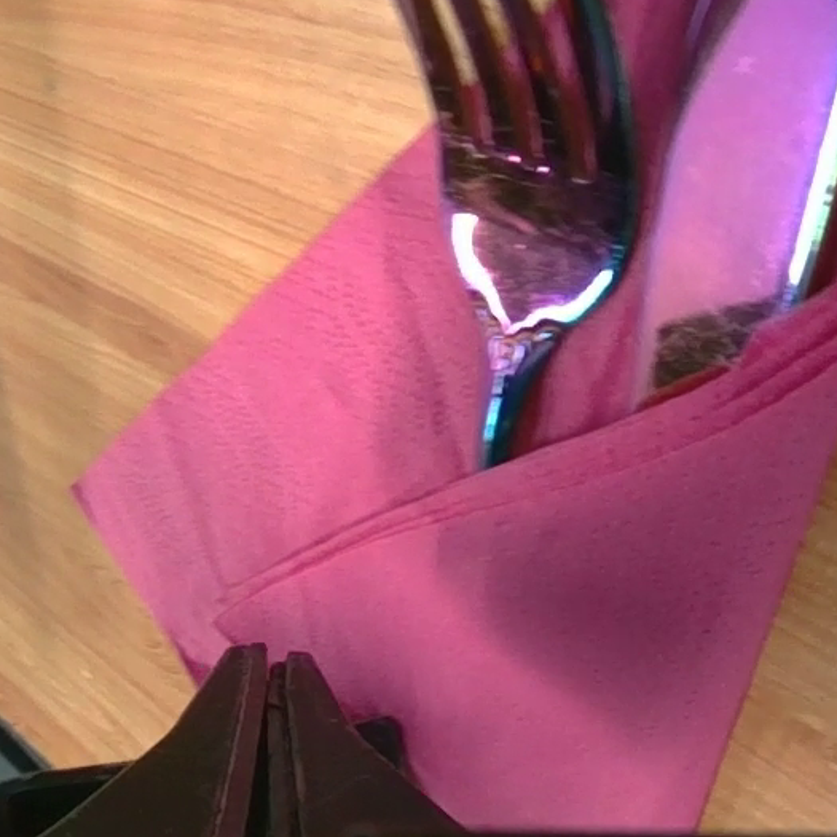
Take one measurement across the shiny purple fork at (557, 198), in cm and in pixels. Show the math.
Physical size ≈ 2.3 cm
Endpoints: (450, 220), (637, 183)
Size in the image = √((637 − 450)² + (220 − 183)²) = 191 px
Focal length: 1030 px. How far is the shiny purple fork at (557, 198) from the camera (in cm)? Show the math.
Distance = focal length × physical size / size in the image = 1030 × 2.3 / 191 = 12.4 cm
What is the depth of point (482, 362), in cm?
14.2
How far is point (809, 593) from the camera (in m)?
0.128
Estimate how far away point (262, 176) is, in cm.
15.8
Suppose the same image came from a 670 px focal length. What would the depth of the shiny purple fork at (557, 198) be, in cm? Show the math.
Distance = focal length × physical size / size in the image = 670 × 2.3 / 191 = 8.1 cm
